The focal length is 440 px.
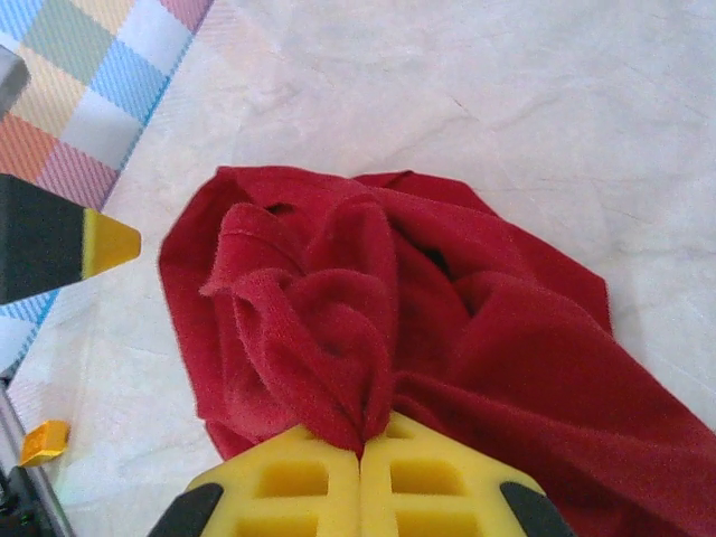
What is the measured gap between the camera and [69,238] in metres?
0.20

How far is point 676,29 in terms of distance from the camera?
24.1 cm

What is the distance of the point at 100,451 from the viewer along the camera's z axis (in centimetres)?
41.3

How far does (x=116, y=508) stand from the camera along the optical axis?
1.209 ft

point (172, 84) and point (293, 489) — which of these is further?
point (172, 84)

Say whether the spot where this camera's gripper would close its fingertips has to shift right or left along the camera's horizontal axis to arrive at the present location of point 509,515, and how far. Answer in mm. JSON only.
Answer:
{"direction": "right", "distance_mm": 19}

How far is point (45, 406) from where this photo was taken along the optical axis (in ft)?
1.67

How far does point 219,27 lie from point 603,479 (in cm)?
68.7

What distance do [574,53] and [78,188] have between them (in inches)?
26.29

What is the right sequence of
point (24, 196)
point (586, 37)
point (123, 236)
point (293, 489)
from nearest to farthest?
point (293, 489) < point (24, 196) < point (123, 236) < point (586, 37)

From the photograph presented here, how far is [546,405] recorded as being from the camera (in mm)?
159

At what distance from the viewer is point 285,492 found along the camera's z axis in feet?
0.24

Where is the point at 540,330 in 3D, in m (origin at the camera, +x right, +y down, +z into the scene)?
(0.070, 0.022, 0.162)

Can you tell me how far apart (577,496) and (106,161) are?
737mm

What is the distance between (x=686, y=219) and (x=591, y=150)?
0.06 m

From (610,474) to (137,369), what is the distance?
1.347 ft

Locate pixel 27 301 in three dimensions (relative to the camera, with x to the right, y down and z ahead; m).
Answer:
(-0.477, 0.046, 0.639)

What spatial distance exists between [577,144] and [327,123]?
21.7 cm

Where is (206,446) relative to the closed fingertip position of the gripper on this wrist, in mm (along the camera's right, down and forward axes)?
(-113, 100, 240)

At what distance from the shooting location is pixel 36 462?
0.45 metres

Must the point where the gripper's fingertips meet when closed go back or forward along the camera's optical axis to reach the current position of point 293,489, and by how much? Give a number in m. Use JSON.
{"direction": "back", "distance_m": 0.020}

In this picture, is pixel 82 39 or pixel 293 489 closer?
pixel 293 489

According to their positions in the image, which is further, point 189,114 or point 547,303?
point 189,114

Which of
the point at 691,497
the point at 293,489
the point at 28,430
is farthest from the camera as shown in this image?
the point at 28,430

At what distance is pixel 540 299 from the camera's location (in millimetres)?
167

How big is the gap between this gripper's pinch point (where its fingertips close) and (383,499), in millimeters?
33

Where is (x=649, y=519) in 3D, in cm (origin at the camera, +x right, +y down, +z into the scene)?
(9.6, 8.1, 14.1)
